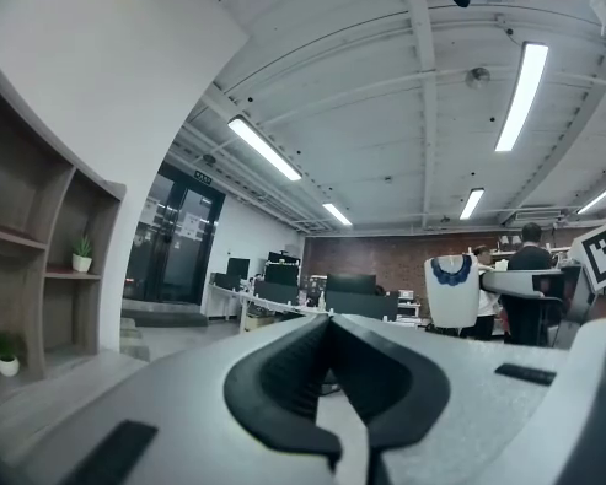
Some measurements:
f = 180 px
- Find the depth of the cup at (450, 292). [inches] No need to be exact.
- 8 inches
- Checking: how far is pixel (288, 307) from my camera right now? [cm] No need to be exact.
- 235 centimeters
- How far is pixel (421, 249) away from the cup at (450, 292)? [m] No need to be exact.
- 4.84 meters
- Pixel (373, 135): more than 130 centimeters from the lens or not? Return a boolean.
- true
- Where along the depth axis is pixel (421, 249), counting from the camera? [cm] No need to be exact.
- 415 centimeters
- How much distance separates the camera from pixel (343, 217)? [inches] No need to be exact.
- 152 inches
